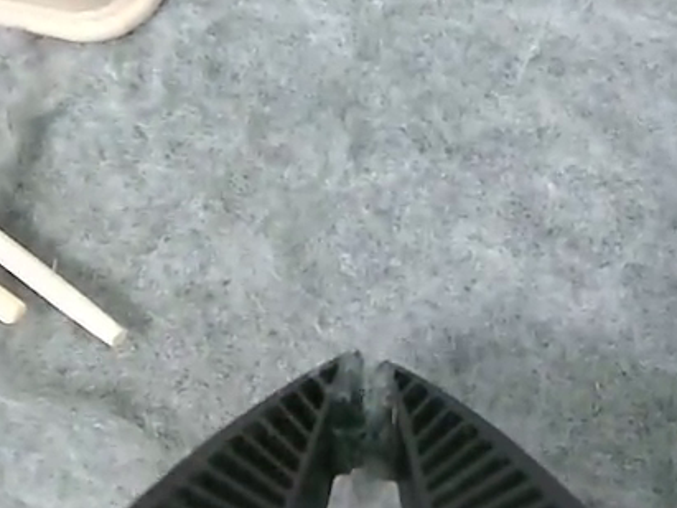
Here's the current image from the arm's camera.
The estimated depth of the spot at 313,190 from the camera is 178mm.
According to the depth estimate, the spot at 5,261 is 176mm from the camera.
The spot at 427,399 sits 121mm from the camera.
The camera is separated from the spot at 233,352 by 167mm.
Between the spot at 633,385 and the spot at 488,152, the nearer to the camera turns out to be the spot at 633,385.
